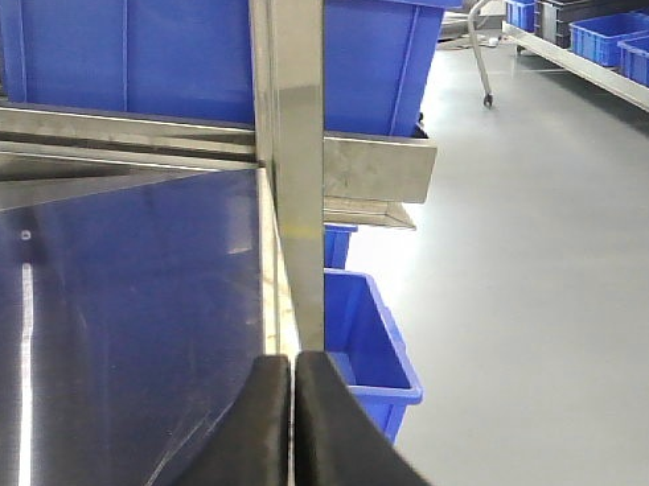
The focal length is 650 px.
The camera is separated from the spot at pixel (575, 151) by 2.90 metres.
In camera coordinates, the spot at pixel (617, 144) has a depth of 2.96 metres.
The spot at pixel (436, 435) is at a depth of 1.39 metres.
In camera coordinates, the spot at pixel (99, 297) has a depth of 0.42 metres.
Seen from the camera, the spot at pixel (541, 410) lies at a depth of 1.46 metres.
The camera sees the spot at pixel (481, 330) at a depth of 1.72 metres.
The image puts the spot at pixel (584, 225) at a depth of 2.26 metres.
